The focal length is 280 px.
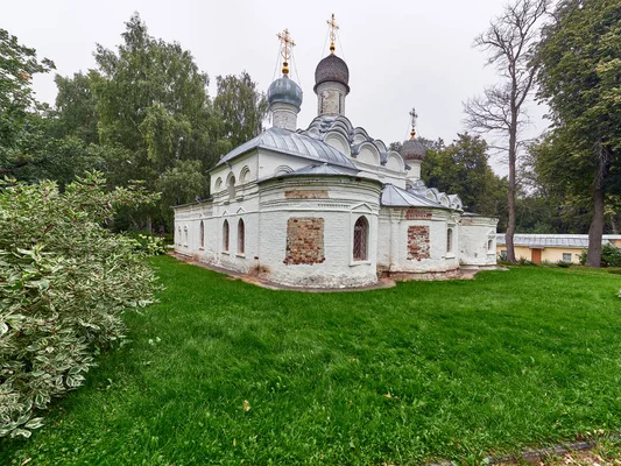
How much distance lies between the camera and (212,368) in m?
3.67

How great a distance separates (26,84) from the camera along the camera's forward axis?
11920 millimetres

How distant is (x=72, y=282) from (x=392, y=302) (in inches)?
244

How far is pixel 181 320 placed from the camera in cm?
533

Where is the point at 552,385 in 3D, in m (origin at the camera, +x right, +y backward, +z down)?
(3.06, -3.37, 1.92)

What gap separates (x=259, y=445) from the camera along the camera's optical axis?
247 cm

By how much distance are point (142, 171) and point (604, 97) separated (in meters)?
28.4

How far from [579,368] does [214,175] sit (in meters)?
14.7

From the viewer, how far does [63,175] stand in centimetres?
1271

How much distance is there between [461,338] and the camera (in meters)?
4.72

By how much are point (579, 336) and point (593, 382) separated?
1.90 m

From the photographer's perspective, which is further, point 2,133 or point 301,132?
point 301,132

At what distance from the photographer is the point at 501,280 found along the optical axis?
10.9 m

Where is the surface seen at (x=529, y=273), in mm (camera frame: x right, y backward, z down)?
(10945, -13388, 2000)

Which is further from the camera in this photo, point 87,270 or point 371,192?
point 371,192

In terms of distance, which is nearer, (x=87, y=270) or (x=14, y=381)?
(x=14, y=381)

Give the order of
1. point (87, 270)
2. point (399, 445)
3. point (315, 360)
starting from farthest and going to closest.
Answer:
1. point (315, 360)
2. point (87, 270)
3. point (399, 445)

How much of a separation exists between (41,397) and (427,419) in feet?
11.6

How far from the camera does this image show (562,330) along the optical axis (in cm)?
510

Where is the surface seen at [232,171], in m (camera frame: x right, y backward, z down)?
(-3.42, -12.60, -2.72)

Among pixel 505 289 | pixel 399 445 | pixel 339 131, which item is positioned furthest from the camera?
pixel 339 131

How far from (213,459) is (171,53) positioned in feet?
85.2

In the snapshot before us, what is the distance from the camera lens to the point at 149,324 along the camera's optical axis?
509cm
